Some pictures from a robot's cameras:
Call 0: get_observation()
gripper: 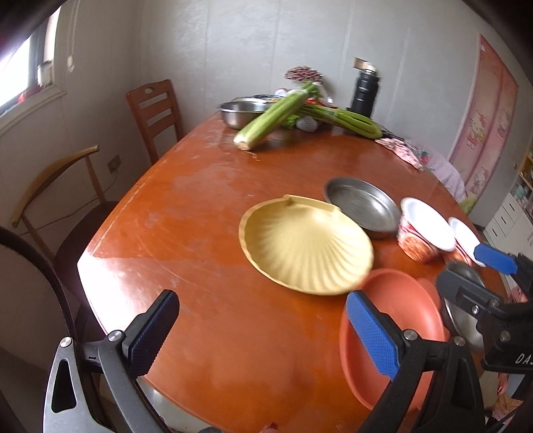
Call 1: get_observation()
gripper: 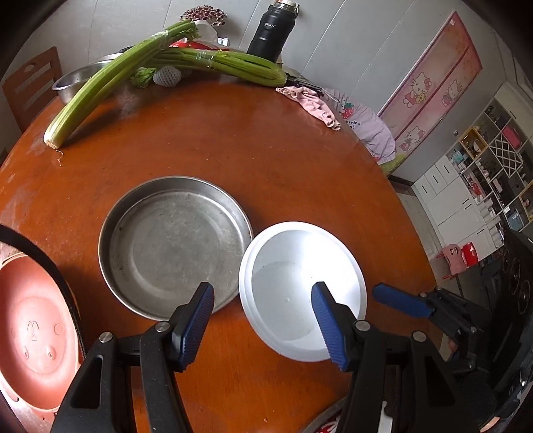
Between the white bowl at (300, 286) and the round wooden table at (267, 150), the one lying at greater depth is the round wooden table.
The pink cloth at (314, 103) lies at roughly 433mm from the camera.
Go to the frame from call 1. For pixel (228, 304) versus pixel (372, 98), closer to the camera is pixel (228, 304).
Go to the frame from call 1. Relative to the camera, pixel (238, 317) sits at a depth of 161mm.
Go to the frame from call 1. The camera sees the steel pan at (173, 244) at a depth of 171mm.
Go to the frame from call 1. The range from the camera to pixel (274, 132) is 328mm.
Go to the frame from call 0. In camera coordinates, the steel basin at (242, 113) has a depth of 463mm.
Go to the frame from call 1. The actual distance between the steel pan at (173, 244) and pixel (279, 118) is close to 326mm.
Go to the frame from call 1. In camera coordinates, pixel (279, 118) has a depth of 365mm.
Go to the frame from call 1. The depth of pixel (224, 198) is 192mm.
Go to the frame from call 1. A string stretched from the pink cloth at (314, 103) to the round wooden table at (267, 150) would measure 275mm.
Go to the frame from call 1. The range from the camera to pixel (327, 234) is 168mm.
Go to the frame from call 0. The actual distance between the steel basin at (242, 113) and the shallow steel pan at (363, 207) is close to 376mm.
